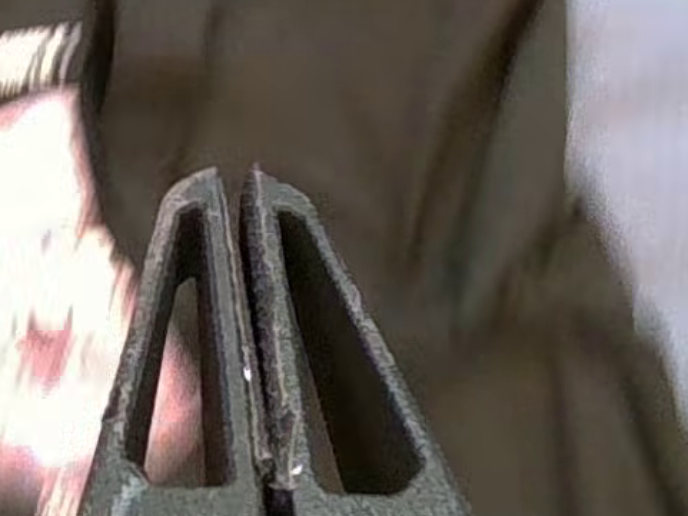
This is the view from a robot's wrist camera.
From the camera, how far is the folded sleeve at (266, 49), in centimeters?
33.8 centimeters
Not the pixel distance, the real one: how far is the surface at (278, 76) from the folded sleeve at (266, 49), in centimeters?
1.1 centimeters
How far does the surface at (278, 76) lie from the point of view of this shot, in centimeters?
33.7 centimeters
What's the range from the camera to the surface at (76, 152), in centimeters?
32.7 centimeters
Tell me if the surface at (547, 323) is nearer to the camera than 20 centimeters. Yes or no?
no
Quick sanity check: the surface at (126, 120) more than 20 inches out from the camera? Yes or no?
no
